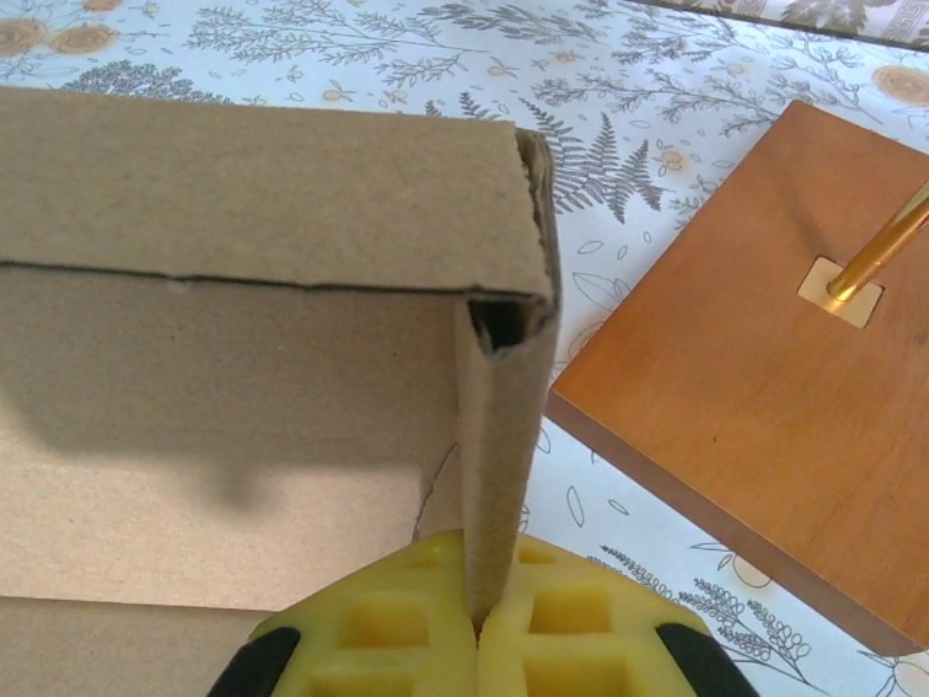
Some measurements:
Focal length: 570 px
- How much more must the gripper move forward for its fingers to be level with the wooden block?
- Counting only the direction the gripper points, the wooden block is ahead of the jaw tips by 8.2 cm.
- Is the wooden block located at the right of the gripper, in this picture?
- yes
